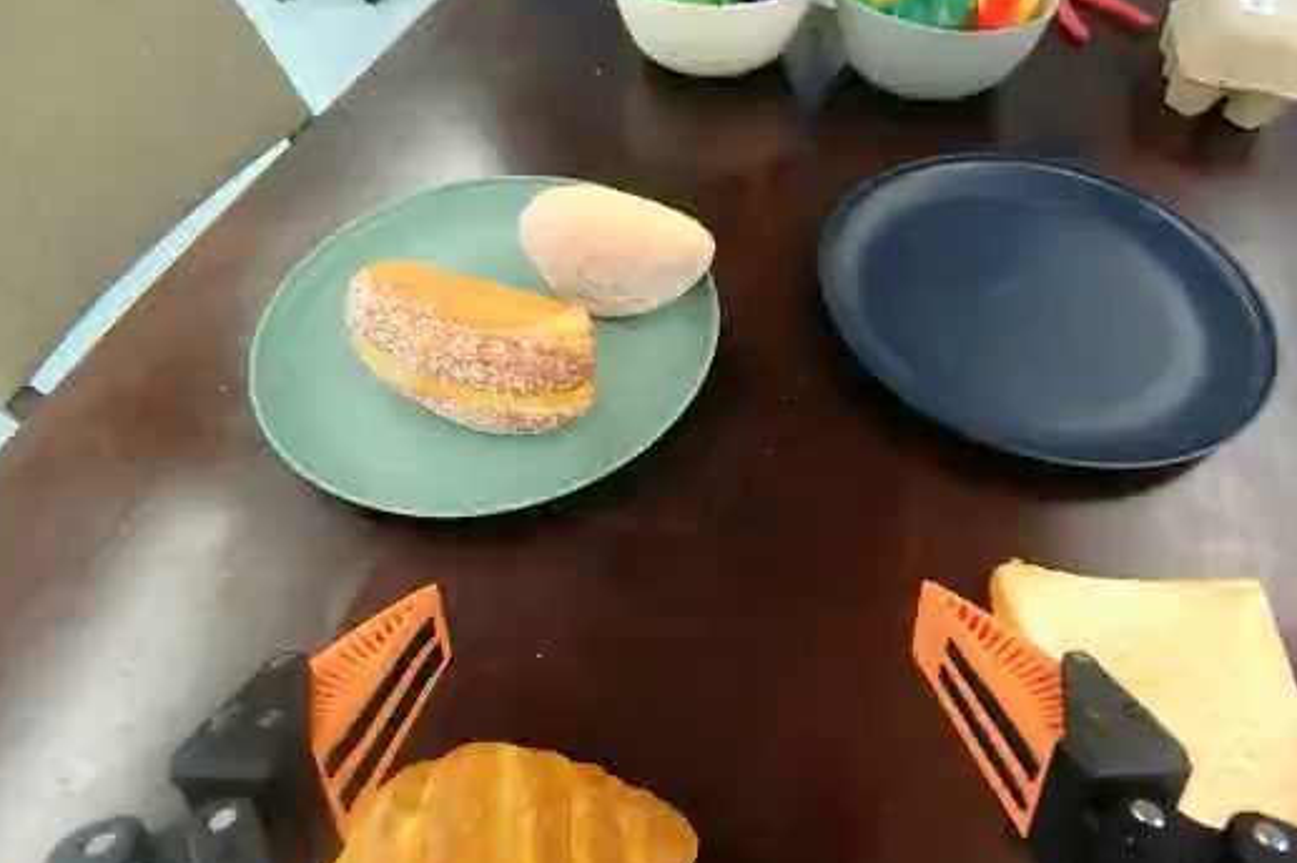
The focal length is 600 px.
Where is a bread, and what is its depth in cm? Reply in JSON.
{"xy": [1172, 671], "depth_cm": 23.5}
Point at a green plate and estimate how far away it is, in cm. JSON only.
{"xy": [319, 420], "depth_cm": 30.4}
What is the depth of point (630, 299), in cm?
33.8
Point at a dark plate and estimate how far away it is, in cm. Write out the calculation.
Location: (1047, 319)
Endpoints: (822, 240), (1273, 384)
Size in pixels = sqrt((1273 - 822)^2 + (384 - 240)^2) = 473 px
Real size: about 25.8 cm
Distance from the camera = focal length * real size / size in pixels = 600 * 25.8 / 473 = 32.7 cm
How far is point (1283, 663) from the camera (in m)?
0.235
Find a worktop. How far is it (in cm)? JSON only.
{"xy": [733, 558], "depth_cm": 28.0}
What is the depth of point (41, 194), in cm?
50.1
